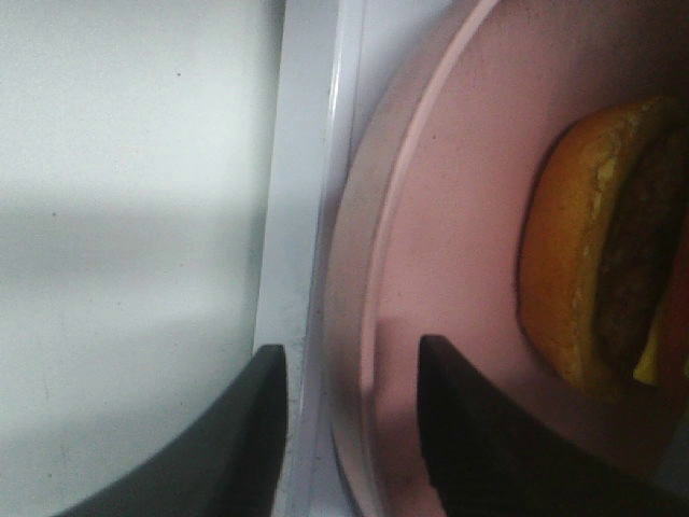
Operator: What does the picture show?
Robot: A robot gripper's two dark fingers reach toward the rim of a pink dish holding a burger, beside a pale flat surface with a raised edge.
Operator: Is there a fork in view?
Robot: No, there isn't.
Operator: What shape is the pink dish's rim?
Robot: Curved, like part of a circle
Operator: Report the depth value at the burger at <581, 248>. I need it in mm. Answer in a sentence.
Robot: I'd estimate 173 millimetres.
